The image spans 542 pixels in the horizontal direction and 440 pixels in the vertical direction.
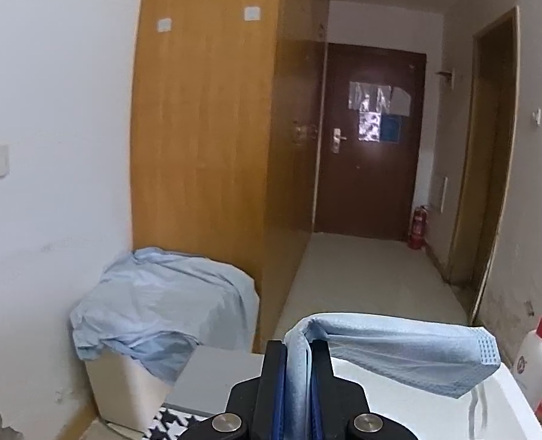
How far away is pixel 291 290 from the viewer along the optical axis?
253.1 centimetres

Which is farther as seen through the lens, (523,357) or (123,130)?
(123,130)

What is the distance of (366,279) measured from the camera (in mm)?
2782

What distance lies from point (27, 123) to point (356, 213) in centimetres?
340.7

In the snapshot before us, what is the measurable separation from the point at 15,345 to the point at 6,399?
0.17 metres

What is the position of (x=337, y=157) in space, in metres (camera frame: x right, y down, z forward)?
(0.689, -0.662, 3.776)

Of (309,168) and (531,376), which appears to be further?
(309,168)

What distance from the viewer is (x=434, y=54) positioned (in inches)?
130.87

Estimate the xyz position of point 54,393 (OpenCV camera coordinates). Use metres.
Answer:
(-0.761, 0.570, 1.000)

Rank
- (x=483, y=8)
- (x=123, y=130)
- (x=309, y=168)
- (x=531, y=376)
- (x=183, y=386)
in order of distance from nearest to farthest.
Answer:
(x=531, y=376) < (x=183, y=386) < (x=123, y=130) < (x=483, y=8) < (x=309, y=168)

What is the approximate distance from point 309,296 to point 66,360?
1.69 m

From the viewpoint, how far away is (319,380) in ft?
0.30

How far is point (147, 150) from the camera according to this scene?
1443mm

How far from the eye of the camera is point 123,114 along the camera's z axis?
1359 mm

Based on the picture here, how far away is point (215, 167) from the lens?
140.6cm

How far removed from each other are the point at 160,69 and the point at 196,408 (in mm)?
1311

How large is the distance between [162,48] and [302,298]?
176.7 cm

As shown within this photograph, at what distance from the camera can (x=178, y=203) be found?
147.1cm

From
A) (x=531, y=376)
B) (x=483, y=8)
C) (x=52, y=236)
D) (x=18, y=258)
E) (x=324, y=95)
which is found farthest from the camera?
(x=324, y=95)

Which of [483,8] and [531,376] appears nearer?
[531,376]

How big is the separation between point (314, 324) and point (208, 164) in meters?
1.35

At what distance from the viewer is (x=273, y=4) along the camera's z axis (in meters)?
1.22

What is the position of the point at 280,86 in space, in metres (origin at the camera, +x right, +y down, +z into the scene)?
(0.035, -0.559, 1.465)
